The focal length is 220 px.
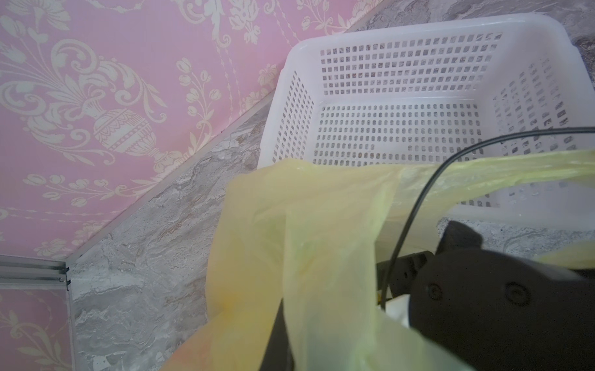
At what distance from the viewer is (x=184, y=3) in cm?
31.5

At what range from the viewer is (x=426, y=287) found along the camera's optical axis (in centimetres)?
9.7

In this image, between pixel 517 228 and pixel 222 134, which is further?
pixel 222 134

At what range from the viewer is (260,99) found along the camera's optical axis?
0.506m

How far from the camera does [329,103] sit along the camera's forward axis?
430 mm

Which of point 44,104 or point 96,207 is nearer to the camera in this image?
point 44,104

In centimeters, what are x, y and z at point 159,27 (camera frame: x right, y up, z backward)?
(-20.3, 21.9, -31.6)

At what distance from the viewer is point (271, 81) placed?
1.623ft

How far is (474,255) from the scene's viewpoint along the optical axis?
84 millimetres

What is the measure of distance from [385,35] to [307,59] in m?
0.126

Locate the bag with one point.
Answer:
(322, 260)

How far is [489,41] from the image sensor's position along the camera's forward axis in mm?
307

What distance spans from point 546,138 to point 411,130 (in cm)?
15.4

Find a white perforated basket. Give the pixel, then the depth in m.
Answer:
(408,67), 0.354 m

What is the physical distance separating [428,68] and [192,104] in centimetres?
42.1

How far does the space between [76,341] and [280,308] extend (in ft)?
1.738

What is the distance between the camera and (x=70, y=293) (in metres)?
0.420

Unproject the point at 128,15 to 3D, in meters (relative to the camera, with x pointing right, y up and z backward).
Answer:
(-0.228, 0.216, -0.289)

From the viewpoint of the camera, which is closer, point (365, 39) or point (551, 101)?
point (551, 101)
